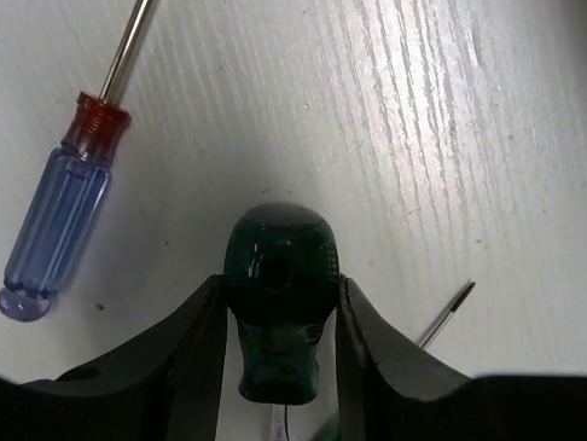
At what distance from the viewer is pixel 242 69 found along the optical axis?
146 mm

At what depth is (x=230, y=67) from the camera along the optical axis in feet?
0.478

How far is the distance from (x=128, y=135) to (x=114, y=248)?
37 mm

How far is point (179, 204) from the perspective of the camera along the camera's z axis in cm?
15.4

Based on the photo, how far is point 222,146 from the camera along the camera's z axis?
5.93 inches

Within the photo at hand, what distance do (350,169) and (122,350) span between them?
9.0cm

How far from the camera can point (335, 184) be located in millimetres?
152

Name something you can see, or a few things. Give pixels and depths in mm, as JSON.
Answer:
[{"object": "green-handled screwdriver", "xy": [279, 248], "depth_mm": 130}, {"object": "red-and-blue screwdriver", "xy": [56, 230], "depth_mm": 143}]

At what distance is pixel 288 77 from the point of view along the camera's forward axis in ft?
0.480

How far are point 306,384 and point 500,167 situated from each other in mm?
92

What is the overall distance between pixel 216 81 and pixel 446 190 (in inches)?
3.15

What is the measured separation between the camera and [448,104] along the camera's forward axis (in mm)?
147

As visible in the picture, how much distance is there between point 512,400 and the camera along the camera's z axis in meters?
0.032

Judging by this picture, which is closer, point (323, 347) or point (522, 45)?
point (522, 45)

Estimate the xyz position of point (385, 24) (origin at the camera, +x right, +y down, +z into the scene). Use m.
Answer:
(0.028, -0.059, 0.143)

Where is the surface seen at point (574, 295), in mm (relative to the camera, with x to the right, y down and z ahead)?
(97, 26, 159)

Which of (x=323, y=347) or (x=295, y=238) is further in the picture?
(x=323, y=347)

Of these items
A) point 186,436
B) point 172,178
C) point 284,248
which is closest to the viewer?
point 186,436
